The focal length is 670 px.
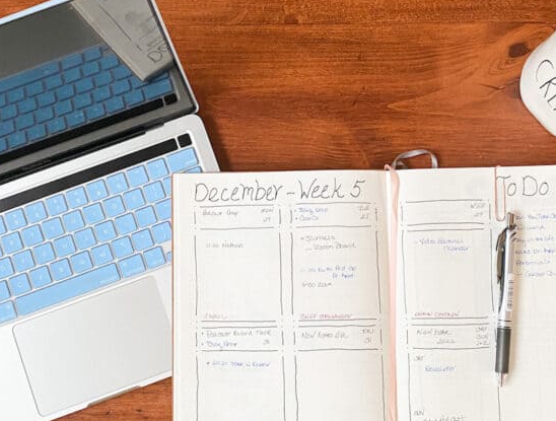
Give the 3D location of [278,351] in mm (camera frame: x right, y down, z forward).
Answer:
(1, 126, 607)

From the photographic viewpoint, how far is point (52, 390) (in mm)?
641

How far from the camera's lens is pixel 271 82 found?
65cm

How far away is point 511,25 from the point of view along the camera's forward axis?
2.11 ft

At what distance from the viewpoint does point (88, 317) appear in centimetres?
64

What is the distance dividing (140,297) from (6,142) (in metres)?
0.19

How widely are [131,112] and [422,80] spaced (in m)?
0.28

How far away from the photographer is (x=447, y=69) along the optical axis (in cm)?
64

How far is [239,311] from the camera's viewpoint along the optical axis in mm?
613

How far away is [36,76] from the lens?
640mm

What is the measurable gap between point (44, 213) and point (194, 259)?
6.1 inches

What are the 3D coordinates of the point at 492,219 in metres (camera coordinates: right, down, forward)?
(0.20, 0.01, 0.60)

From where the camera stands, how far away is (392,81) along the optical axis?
65 cm

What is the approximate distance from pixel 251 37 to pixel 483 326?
35cm

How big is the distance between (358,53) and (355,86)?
3 centimetres

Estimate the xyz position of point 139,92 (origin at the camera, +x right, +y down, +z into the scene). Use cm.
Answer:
(-13, -11, 64)

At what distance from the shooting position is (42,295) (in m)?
0.65

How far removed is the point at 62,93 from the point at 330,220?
28cm
